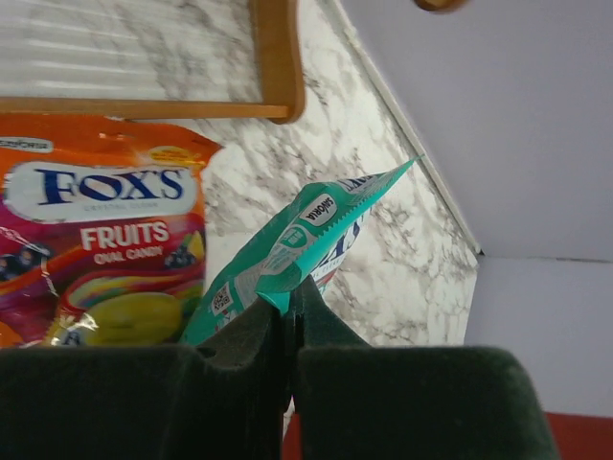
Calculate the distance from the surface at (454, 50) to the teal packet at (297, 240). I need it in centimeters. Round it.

37 centimetres

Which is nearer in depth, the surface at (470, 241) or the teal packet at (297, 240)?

the teal packet at (297, 240)

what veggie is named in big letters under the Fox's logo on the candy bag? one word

Fruits

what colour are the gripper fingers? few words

black or very dark

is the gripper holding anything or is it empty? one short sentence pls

It's holding a packet between its fingers.

